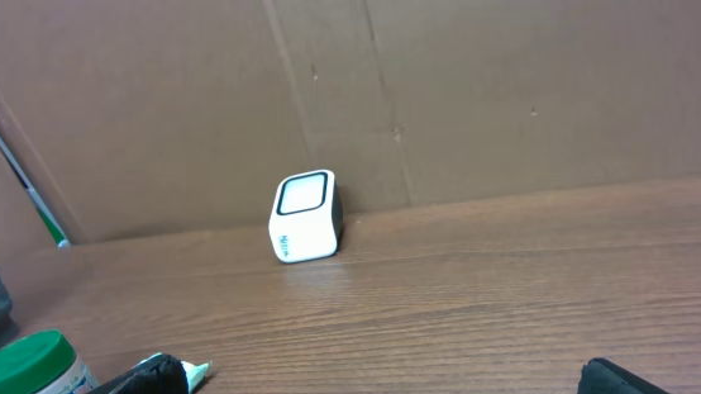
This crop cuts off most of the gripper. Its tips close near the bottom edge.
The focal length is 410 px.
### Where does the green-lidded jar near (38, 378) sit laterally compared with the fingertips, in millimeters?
Left 282 mm.

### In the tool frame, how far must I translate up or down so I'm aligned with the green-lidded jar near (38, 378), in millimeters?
Down 177 mm.

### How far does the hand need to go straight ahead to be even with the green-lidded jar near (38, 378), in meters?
0.175 m.

